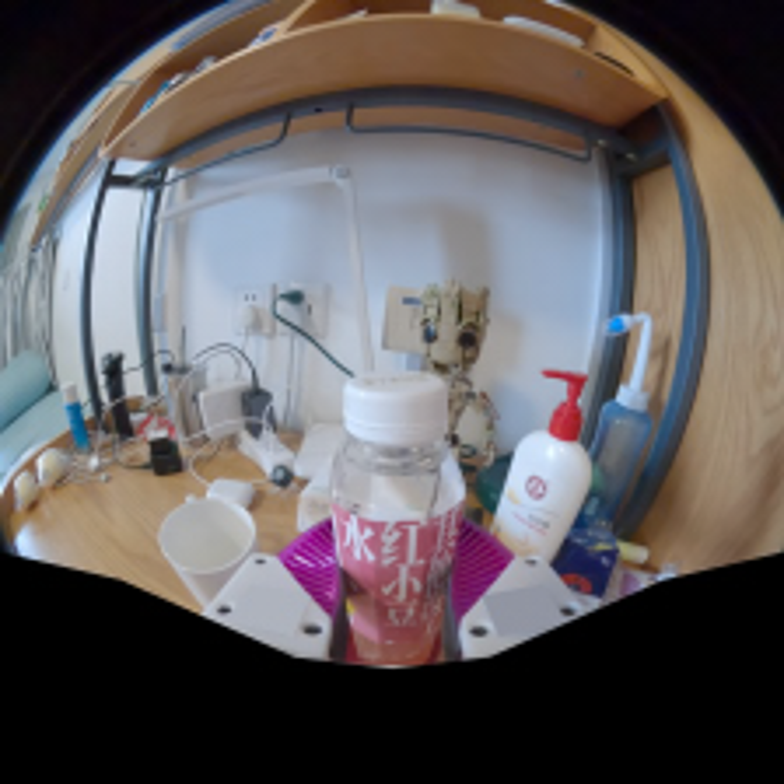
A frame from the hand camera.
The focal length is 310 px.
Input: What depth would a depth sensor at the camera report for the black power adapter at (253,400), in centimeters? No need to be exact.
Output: 38 centimeters
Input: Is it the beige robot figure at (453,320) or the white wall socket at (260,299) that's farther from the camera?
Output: The white wall socket
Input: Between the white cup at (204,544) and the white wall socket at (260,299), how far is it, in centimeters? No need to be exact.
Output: 38 centimeters
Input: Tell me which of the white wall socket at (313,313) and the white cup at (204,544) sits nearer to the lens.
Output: The white cup
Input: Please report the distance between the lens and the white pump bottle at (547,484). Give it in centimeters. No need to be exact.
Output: 21 centimeters
